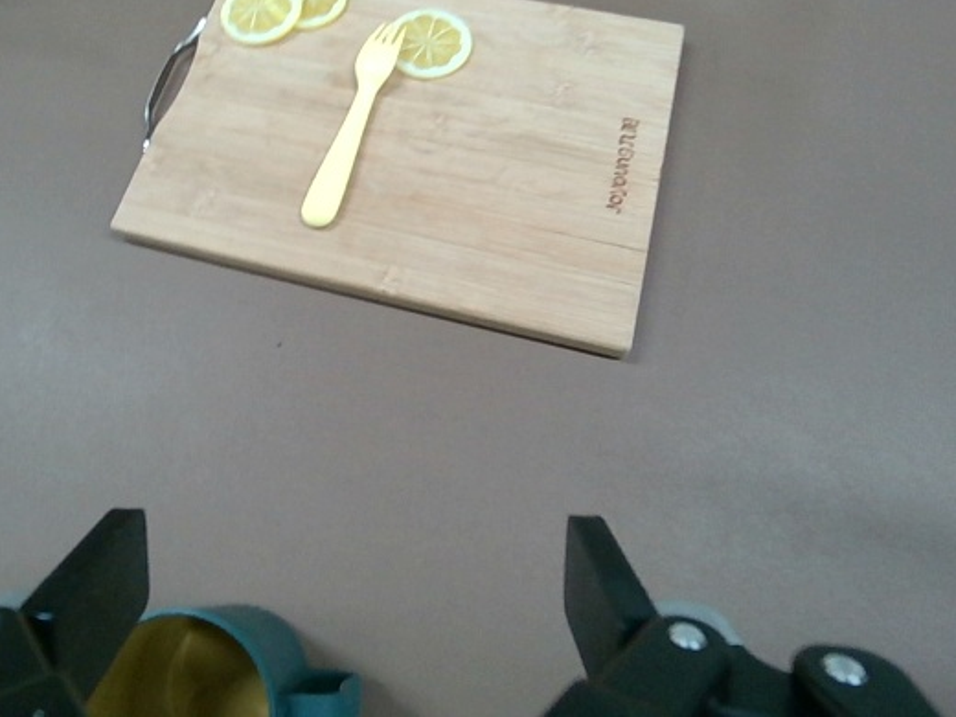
Operator: If you stood in front of the camera, facing it, which way, right or left, would you turn your head to look straight at the teal cup?
Robot: Right
Operator: Which way must the camera pan, left or right, for the teal cup to leave the frame without ever passing the middle?
Robot: Right
